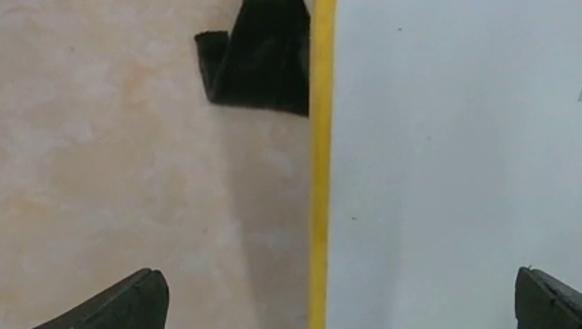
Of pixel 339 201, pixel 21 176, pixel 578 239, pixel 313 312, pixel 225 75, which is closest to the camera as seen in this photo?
pixel 339 201

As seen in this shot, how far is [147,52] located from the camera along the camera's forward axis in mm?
437

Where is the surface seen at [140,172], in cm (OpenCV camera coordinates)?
(-9.4, 0.6, 39.0)

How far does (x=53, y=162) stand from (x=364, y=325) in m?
0.239

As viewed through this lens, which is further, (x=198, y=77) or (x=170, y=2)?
(x=170, y=2)

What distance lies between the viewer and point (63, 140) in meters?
0.392

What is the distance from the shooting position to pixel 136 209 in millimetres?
378

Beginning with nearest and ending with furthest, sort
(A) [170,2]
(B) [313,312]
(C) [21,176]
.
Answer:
(B) [313,312] → (C) [21,176] → (A) [170,2]

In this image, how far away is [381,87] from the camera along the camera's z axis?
188 mm

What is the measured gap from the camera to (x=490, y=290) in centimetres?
24.6

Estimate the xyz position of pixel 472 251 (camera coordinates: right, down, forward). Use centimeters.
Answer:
(7.2, 3.5, 23.3)

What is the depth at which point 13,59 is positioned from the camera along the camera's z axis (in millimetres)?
415

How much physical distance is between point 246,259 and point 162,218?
0.058 meters

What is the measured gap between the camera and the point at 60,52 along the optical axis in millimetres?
424

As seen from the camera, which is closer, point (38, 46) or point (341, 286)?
point (341, 286)

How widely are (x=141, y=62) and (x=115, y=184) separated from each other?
3.80 inches

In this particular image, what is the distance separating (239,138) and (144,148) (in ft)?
0.203

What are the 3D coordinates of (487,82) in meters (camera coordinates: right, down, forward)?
(0.066, -0.027, 0.199)

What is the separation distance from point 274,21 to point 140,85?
0.333 feet

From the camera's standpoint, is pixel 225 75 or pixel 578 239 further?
pixel 225 75

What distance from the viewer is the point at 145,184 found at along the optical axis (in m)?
0.386

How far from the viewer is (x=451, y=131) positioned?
203mm
